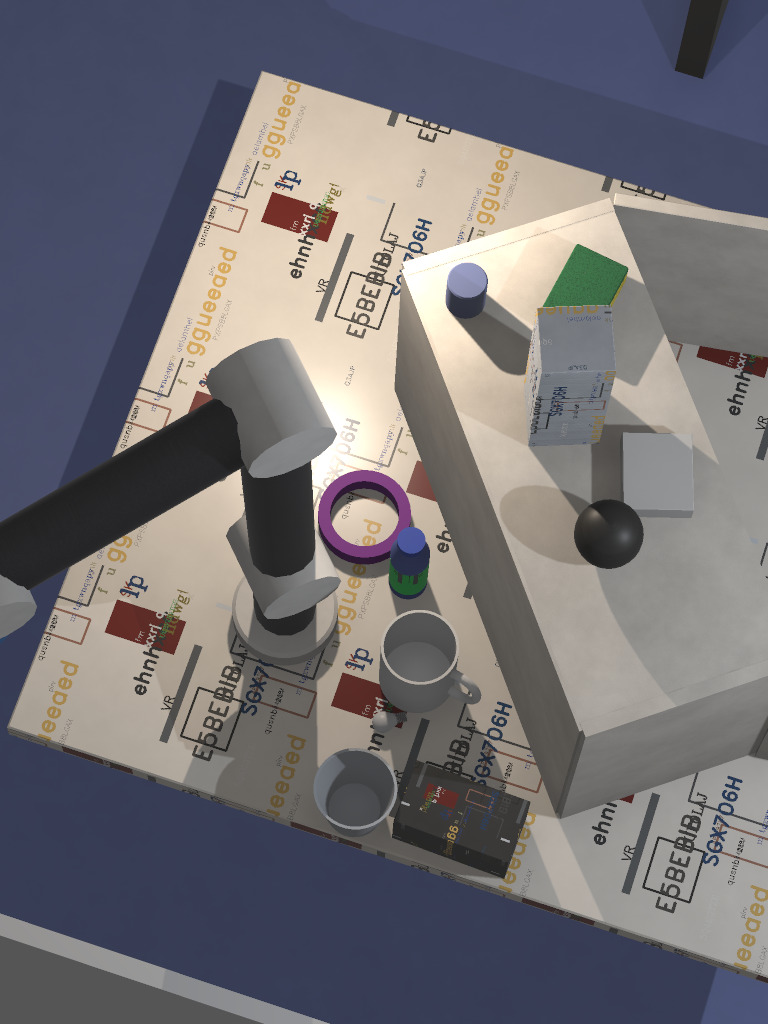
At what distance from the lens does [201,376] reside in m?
3.434

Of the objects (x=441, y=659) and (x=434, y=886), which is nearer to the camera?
(x=441, y=659)

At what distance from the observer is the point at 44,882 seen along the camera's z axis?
153.29 inches

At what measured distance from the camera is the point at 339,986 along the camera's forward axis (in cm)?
385.6

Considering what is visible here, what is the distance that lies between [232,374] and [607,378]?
0.390 metres

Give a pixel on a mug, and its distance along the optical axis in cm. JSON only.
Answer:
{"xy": [422, 663], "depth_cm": 332.1}

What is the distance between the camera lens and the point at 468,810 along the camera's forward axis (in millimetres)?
3195

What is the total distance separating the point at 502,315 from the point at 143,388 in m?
0.504

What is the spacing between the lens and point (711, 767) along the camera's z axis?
129.55 inches

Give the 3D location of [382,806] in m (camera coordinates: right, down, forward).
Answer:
(-0.002, 0.313, 3.252)

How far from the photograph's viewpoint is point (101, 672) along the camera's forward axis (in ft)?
10.873

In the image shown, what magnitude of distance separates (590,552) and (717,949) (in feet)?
1.675

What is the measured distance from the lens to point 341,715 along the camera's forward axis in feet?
10.837

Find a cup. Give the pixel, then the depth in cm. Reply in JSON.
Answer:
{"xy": [355, 791], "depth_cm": 327.1}

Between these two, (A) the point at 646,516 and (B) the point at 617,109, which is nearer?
(A) the point at 646,516

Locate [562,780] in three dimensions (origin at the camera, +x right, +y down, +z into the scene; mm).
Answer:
(184, 277, 3156)

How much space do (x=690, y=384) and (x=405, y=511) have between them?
1.186 ft

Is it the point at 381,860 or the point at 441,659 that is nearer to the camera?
the point at 441,659

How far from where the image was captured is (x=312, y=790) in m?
3.274
